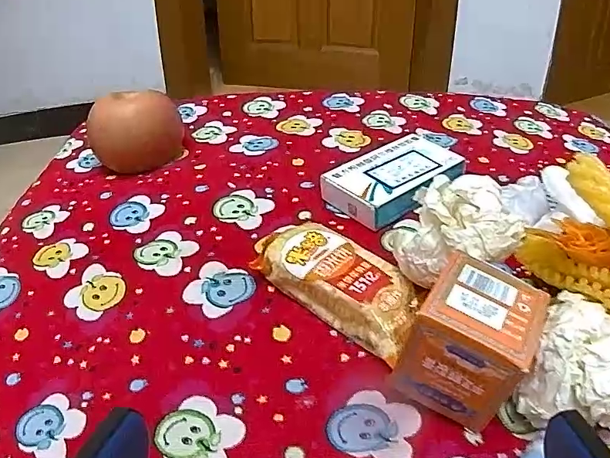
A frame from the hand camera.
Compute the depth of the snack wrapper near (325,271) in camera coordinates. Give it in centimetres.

23.0 centimetres.

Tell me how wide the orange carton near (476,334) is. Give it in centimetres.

4.4 centimetres.

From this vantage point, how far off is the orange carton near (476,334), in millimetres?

158 millimetres.

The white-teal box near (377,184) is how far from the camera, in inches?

11.3 inches.

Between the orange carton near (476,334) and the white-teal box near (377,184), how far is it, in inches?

6.0 inches.

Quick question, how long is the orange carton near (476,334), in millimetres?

62 millimetres.

